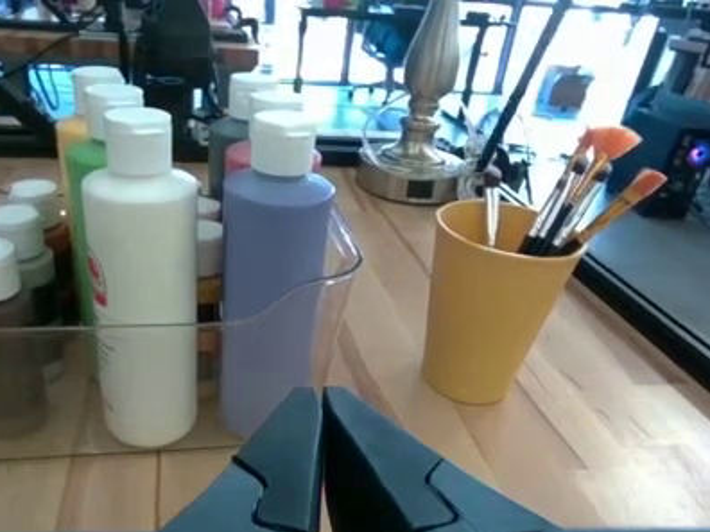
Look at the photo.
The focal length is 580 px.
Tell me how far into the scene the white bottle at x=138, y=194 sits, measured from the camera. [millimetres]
Close to 229mm.

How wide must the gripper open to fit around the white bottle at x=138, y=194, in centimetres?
I'd estimate 4.4cm.

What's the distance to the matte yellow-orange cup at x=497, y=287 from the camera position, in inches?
11.9in, roughly.

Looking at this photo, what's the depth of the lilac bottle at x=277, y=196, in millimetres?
Somewhere near 243mm.

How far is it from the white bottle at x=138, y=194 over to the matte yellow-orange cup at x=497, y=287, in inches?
~7.4in

